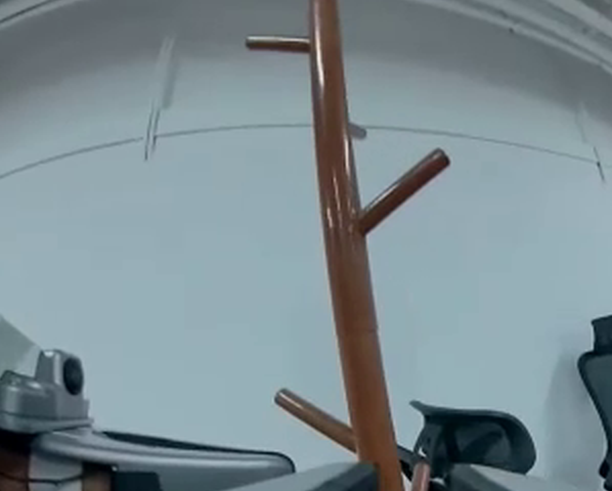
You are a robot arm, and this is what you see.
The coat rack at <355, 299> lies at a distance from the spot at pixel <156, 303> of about 1056 millimeters.
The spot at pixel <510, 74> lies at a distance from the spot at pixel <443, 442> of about 2031 millimeters.
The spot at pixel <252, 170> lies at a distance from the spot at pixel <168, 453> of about 1208 millimeters.
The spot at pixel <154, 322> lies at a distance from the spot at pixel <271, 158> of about 727 millimeters.
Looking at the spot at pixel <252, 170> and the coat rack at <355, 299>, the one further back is the spot at pixel <252, 170>.
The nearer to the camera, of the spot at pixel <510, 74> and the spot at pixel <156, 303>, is the spot at pixel <156, 303>.
